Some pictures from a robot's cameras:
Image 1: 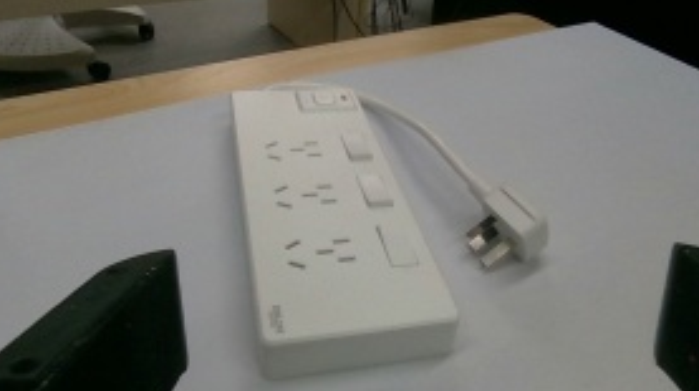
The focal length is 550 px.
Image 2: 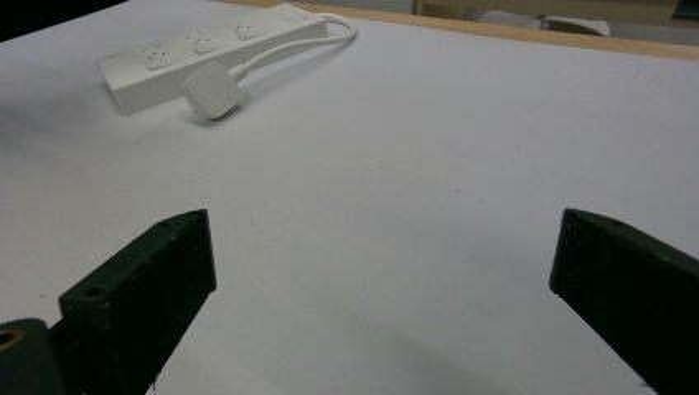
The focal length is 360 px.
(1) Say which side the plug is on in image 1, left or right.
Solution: right
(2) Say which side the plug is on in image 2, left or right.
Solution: left
